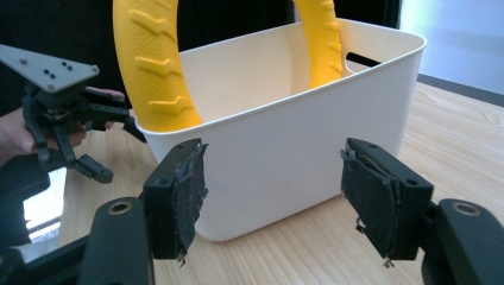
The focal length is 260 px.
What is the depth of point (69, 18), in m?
1.001
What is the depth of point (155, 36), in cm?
18.5
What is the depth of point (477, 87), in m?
1.407
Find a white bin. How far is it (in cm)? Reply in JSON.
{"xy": [277, 127], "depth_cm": 20.2}
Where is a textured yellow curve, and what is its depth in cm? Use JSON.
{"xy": [144, 18], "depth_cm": 18.0}
